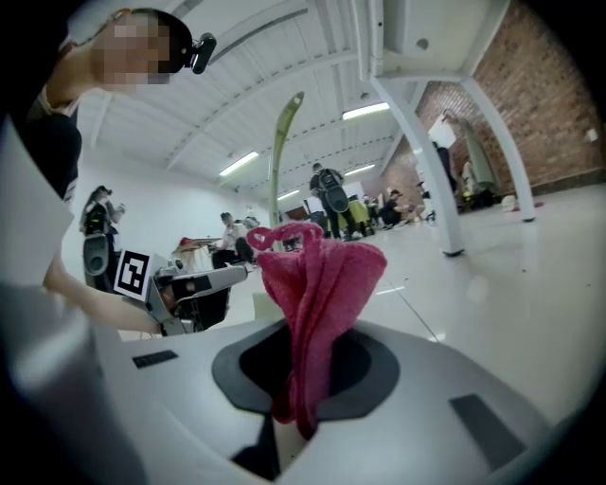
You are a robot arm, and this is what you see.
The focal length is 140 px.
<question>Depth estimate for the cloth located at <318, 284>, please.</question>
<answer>71 millimeters or so.</answer>
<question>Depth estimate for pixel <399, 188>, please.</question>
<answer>4635 millimeters or so.</answer>
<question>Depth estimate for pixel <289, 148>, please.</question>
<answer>3478 millimeters or so.</answer>
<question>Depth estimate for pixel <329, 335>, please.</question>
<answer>70 millimeters or so.</answer>
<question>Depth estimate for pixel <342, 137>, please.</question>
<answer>3650 millimeters or so.</answer>
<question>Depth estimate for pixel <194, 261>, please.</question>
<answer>2673 millimeters or so.</answer>
